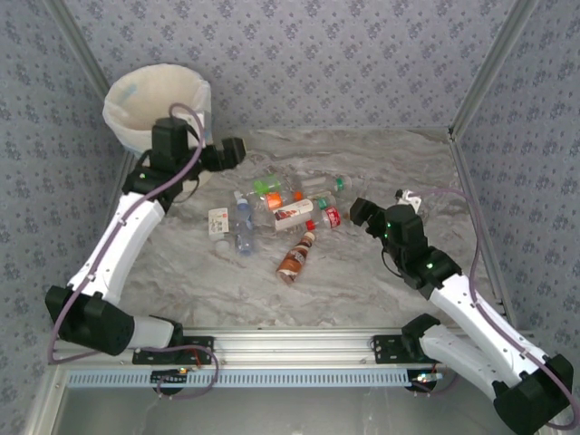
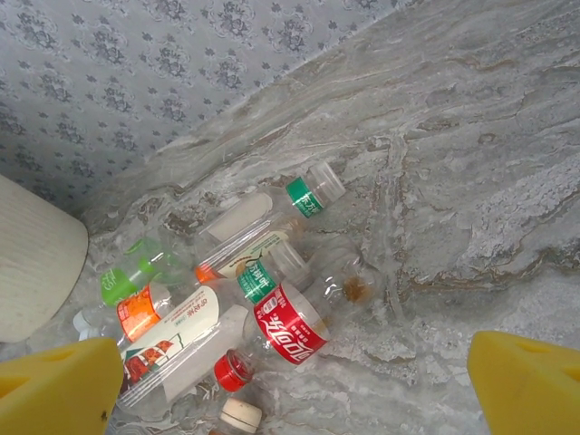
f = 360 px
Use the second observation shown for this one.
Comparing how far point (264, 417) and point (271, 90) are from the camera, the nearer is point (264, 417).
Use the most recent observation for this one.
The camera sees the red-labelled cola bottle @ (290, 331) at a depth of 10 inches.
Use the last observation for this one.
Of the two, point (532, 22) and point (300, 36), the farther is point (300, 36).
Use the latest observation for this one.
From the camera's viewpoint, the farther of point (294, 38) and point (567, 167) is point (294, 38).
